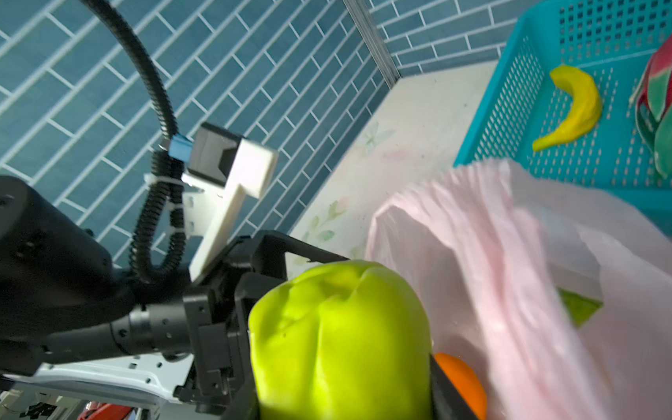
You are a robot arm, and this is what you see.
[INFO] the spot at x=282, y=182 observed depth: 29 in.
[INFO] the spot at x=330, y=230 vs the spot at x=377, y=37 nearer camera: The spot at x=330, y=230.
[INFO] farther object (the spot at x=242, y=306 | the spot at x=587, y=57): The spot at x=587, y=57.
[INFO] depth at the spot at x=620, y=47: 15 in.
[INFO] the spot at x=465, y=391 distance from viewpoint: 8 in.
